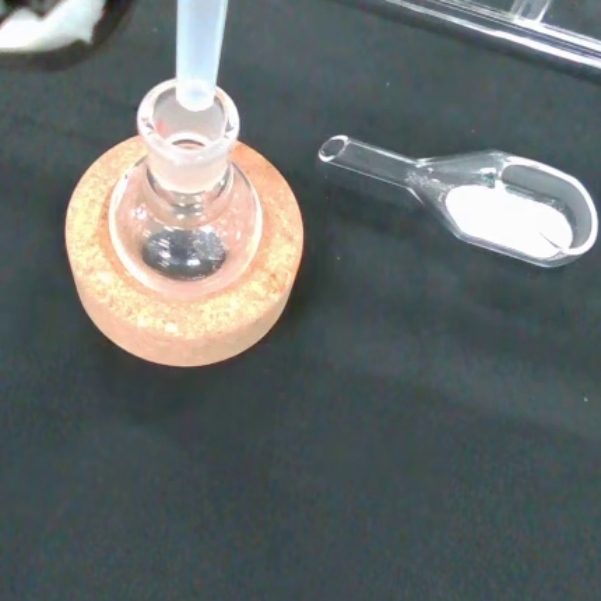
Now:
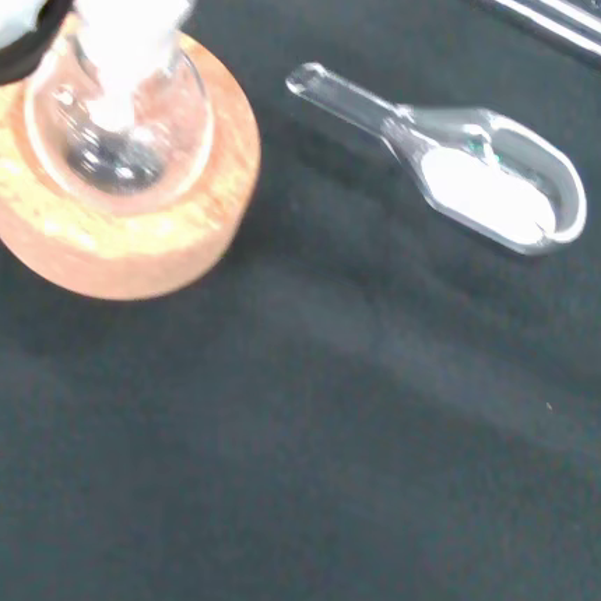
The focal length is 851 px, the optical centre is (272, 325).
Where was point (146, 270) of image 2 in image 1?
[222, 342]
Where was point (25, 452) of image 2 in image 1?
[148, 505]
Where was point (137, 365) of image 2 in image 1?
[226, 419]
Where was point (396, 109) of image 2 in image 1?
[416, 162]
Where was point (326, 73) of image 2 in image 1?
[351, 141]
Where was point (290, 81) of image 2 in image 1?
[321, 154]
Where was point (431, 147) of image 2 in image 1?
[451, 188]
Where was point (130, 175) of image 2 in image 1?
[199, 265]
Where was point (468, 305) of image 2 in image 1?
[502, 321]
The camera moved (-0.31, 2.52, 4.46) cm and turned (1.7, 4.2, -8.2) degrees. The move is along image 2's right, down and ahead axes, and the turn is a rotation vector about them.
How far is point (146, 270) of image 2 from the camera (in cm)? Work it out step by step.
In image 1: (222, 342)
Lens distortion: small
Corrected for the turn = (222, 342) rotated by (-1.7, -4.2, 8.2) degrees = (155, 356)
Disparity in y = 356 − 270 = 86 px
Pixels from centre = 356 − 325 = 31 px
Depth = (focal length × move down − pixels from centre × move ahead) / disparity = (851 × 2.52 − 31 × 4.46) / 86 = (2144.52 − 138.26) / 86 = 2006.26 / 86 = 23.3 cm
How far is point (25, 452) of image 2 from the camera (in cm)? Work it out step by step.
In image 1: (148, 505)
Lens distortion: small
Corrected for the turn = (148, 505) rotated by (-1.7, -4.2, 8.2) degrees = (56, 510)
Disparity in y = 510 − 452 = 58 px
Pixels from centre = 510 − 325 = 185 px
Depth = (focal length × move down − pixels from centre × move ahead) / disparity = (851 × 2.52 − 185 × 4.46) / 58 = (2144.52 − 825.1) / 58 = 1319.42 / 58 = 22.7 cm
